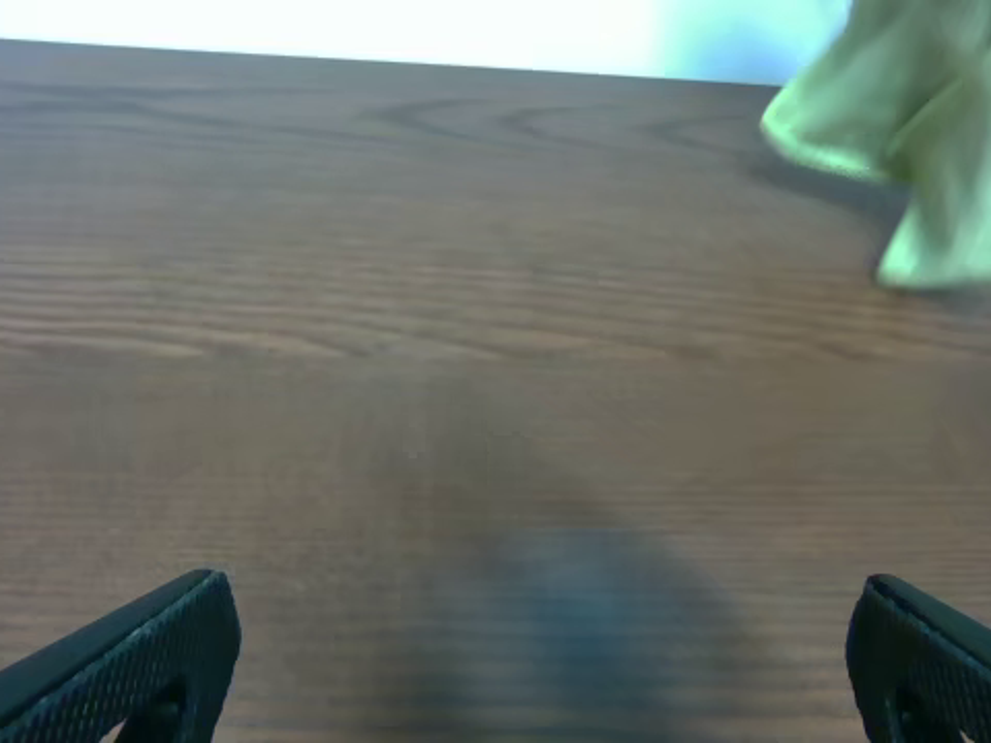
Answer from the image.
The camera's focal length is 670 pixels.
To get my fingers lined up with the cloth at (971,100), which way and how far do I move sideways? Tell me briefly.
About 8.7 in right, I think.
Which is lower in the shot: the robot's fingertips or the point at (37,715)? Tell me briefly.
In the shot, the point at (37,715) appears lower than the robot's fingertips.
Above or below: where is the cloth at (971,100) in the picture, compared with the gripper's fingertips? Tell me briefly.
In the picture, the cloth at (971,100) is above the gripper's fingertips.
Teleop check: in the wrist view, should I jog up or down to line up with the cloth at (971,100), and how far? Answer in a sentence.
It's 1.9 in up.
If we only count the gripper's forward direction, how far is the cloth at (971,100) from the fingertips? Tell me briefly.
The cloth at (971,100): 11.6 in.
